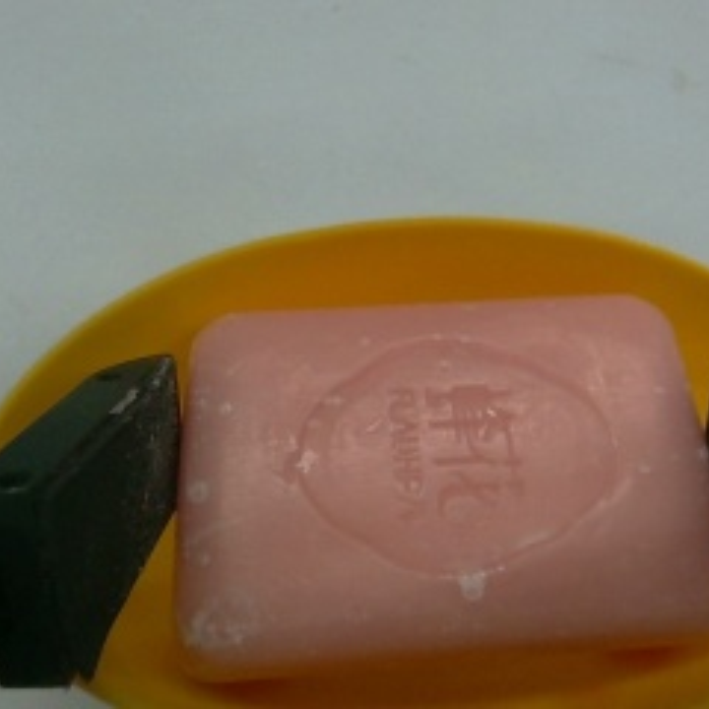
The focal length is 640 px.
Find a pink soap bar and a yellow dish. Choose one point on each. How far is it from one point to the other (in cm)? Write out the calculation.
Pink soap bar: at (450, 483), depth: about 7.5 cm
Yellow dish: at (412, 258), depth: about 10.6 cm
Offset in the image plane: about 3.1 cm
Depth offset = 10.6 - 7.5 = 3.1 cm
Straight-line distance = sqrt(offset in the image plane^2 + depth offset^2) = sqrt(3.1^2 + 3.1^2) = 4.4 cm
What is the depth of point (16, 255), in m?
0.16
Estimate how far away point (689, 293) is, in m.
0.11
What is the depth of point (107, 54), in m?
0.19
